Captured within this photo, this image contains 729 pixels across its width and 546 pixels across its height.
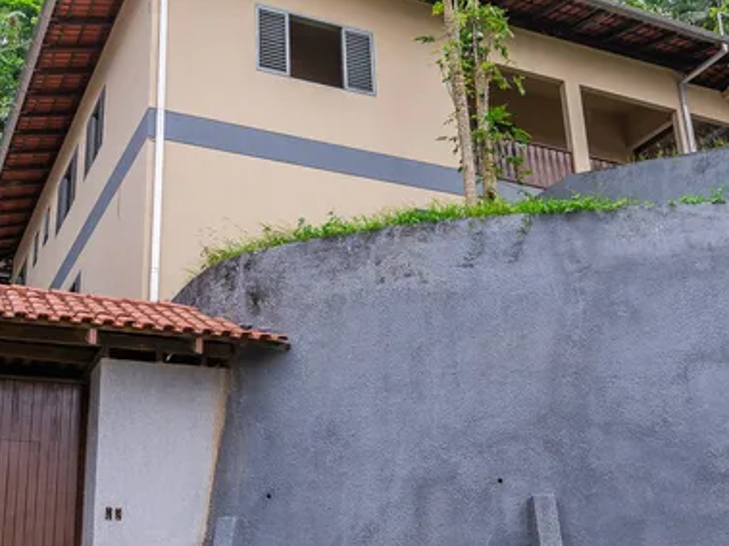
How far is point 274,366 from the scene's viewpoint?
26.9 ft

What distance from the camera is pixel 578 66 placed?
575 inches

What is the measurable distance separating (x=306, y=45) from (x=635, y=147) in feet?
28.0

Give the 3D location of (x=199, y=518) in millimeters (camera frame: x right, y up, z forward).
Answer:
(-1539, -2266, 7966)

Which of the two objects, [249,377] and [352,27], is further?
[352,27]

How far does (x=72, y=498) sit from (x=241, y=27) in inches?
251

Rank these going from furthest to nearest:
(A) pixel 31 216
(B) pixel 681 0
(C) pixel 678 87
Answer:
(B) pixel 681 0, (A) pixel 31 216, (C) pixel 678 87

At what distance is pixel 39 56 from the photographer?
13.3 m

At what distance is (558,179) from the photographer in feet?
46.6

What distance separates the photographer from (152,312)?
809cm

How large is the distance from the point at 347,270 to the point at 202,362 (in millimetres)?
1661

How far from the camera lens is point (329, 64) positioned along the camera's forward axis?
39.8 feet

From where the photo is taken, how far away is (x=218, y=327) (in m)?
7.87

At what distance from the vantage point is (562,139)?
1717cm

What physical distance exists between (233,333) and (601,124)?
39.7 ft

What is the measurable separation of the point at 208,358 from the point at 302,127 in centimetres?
409

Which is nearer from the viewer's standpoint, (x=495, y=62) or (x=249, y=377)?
(x=249, y=377)

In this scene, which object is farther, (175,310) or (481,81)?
(481,81)

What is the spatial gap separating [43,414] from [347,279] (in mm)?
3174

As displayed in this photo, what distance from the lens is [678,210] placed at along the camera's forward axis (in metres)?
8.08

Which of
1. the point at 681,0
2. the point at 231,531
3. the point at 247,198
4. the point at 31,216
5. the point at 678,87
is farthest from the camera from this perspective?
the point at 681,0

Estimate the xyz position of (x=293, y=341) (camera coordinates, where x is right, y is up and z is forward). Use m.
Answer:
(-0.68, -0.64, 8.18)

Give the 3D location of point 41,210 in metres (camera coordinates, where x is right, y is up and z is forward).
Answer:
(-7.10, 1.37, 18.74)
